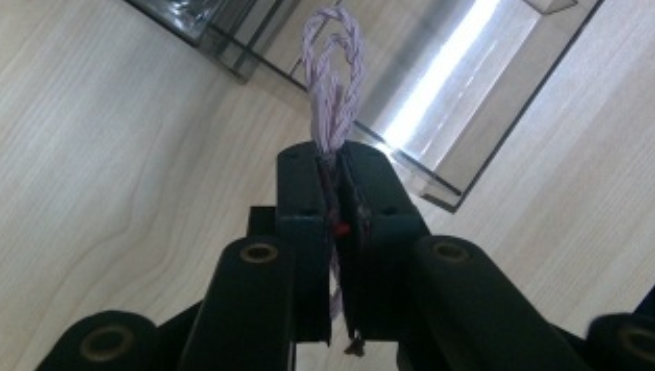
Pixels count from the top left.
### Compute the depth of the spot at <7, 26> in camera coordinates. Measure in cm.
21.2

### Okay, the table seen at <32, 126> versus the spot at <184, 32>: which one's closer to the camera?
spot at <184, 32>

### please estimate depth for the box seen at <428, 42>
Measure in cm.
22.8

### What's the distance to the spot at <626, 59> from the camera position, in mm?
236

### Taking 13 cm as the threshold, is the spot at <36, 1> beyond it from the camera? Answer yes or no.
Yes

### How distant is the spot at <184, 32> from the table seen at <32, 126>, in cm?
15.1

